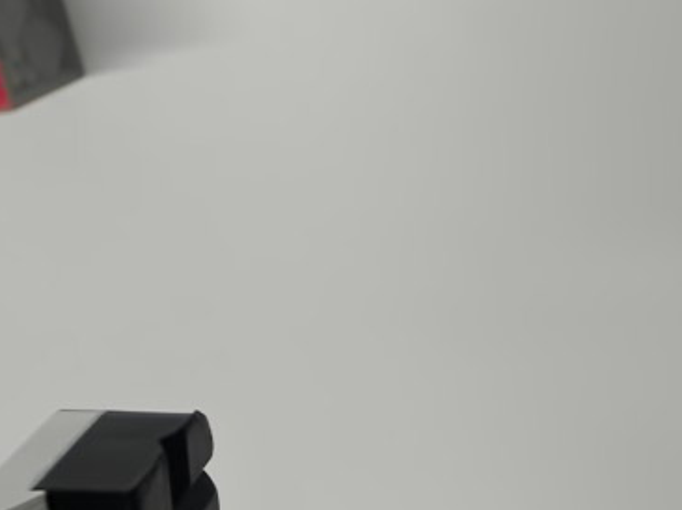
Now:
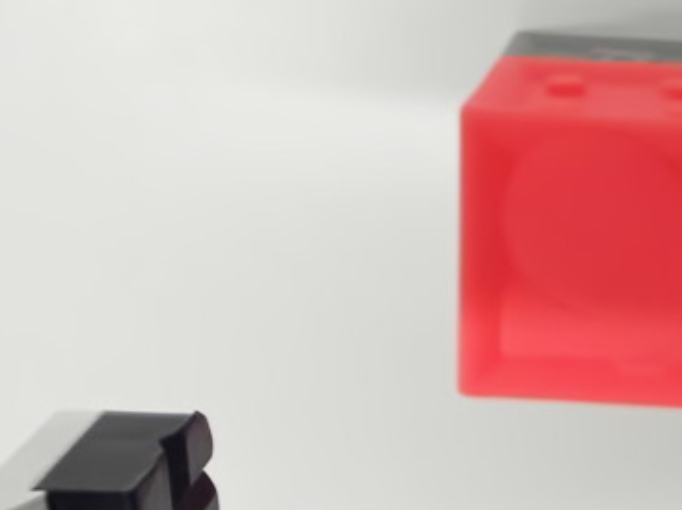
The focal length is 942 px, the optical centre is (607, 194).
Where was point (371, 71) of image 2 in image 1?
out of view
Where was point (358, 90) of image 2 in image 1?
out of view
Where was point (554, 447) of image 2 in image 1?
[49, 256]
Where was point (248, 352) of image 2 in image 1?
out of view
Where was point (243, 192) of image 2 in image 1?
out of view
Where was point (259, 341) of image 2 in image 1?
out of view
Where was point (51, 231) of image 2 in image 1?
out of view
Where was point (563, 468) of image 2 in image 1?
[61, 269]
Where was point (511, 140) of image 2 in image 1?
out of view
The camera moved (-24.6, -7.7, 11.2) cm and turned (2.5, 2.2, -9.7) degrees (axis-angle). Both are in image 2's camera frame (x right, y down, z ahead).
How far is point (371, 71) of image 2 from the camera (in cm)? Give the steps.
Same point in image 1: out of view, so can't triangulate
Depth ≈ 26.1 cm
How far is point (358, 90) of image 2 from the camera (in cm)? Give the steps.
Same point in image 1: out of view, so can't triangulate
Depth ≈ 26.2 cm
